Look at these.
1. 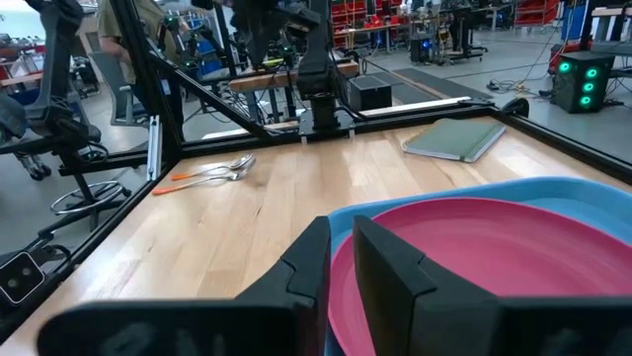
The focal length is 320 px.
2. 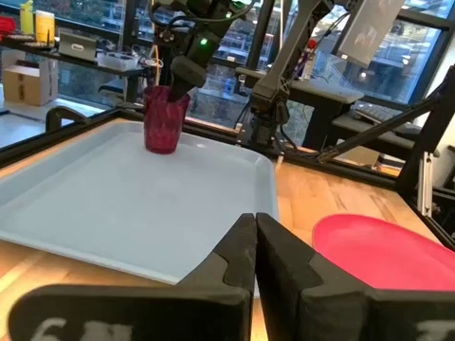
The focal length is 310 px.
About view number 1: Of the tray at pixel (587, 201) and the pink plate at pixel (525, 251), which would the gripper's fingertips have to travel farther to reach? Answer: The tray
